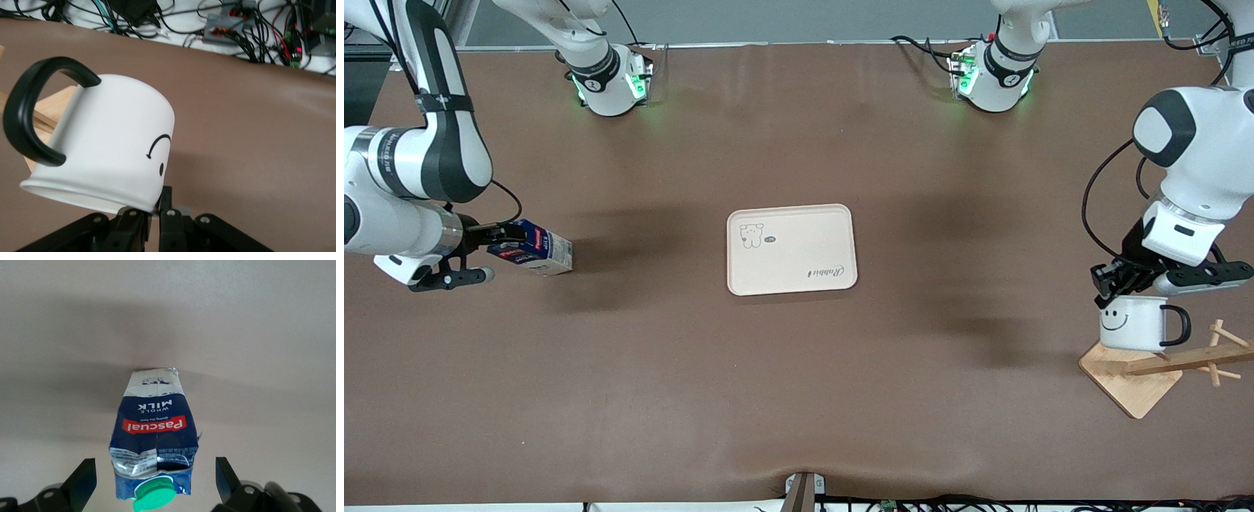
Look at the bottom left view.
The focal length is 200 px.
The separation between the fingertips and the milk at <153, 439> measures 2.0 centimeters.
